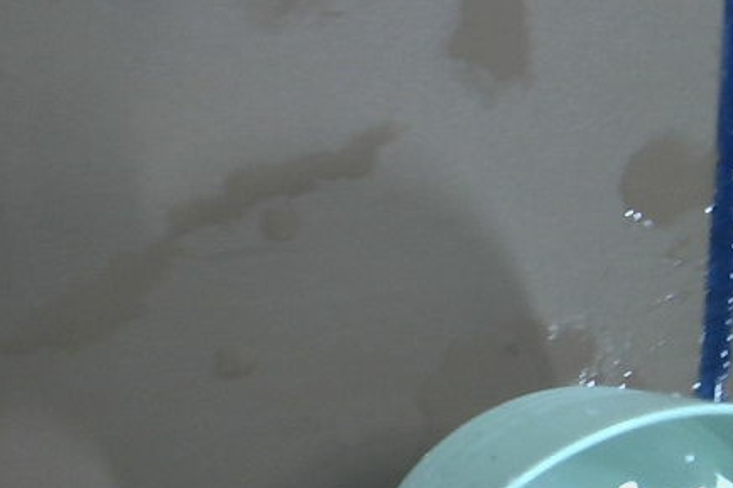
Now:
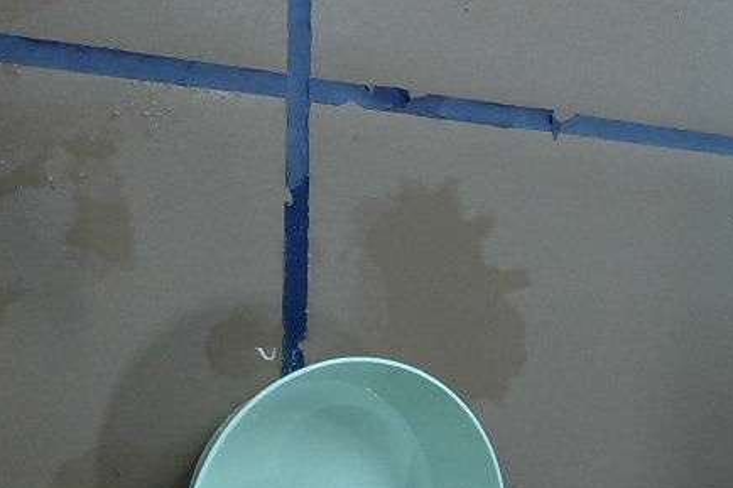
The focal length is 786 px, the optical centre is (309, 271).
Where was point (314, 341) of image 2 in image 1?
out of view
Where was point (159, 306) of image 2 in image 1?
[563, 135]
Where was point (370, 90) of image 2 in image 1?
out of view
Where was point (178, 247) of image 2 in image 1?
[586, 50]
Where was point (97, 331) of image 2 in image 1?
[487, 174]
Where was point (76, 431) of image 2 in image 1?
[467, 301]
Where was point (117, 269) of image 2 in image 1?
[510, 88]
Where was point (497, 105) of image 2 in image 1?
out of view
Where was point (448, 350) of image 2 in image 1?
out of view
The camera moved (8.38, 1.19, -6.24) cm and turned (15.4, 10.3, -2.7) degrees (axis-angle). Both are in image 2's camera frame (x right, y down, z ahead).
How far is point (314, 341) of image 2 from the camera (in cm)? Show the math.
In image 1: out of view, so can't triangulate
Depth ≈ 30.7 cm
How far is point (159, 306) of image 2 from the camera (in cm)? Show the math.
In image 1: (563, 135)
Lens distortion: small
Corrected for the turn = (563, 135) rotated by (-15.4, -10.3, 2.7) degrees = (413, 358)
Disparity in x = 413 - 159 = 254 px
Pixels from centre = 413 - 309 = 104 px
Depth = (focal length · move right - pixels from centre · move ahead) / disparity = (786 · 8.38 - 104 · (-6.24)) / 254 = (6586.68 - (-648.96)) / 254 = 7235.64 / 254 = 28.5 cm
